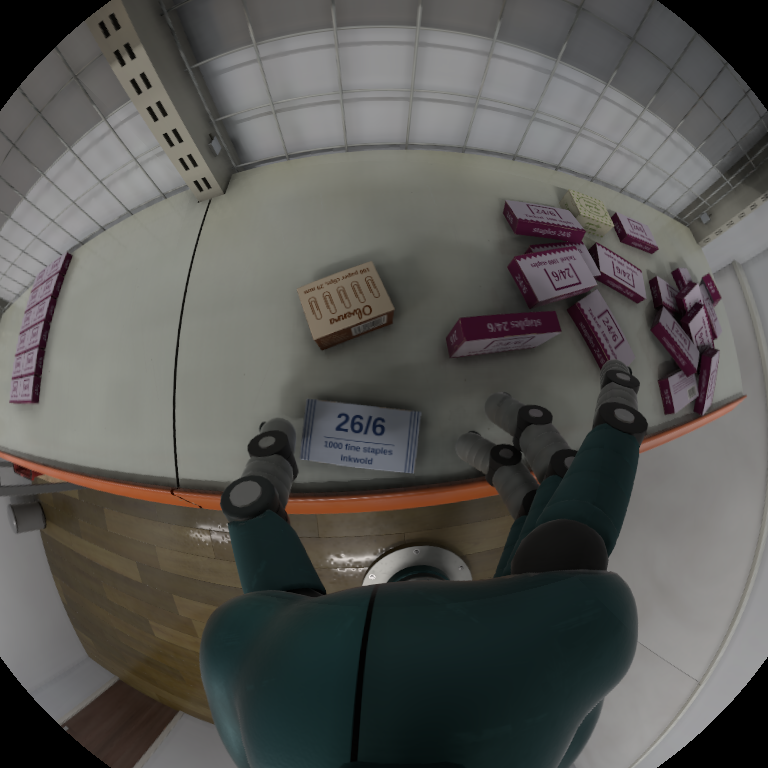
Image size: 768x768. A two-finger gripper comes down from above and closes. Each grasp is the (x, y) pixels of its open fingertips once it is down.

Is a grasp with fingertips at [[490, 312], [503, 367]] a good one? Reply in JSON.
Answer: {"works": true}

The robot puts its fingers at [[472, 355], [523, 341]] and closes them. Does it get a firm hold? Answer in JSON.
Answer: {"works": false, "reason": "too_narrow"}

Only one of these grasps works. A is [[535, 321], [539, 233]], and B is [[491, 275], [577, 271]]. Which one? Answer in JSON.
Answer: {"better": "B", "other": "blocked"}

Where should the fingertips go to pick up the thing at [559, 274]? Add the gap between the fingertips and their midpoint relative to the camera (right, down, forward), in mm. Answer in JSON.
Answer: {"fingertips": [[520, 243], [577, 327]], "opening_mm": 78, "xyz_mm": [125, -76, 180]}

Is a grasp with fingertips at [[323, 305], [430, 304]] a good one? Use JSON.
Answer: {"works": false, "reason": "finger_hits_object"}

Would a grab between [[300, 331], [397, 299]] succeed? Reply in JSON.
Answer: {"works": true}

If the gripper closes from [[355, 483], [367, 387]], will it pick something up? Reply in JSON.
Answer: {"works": true}

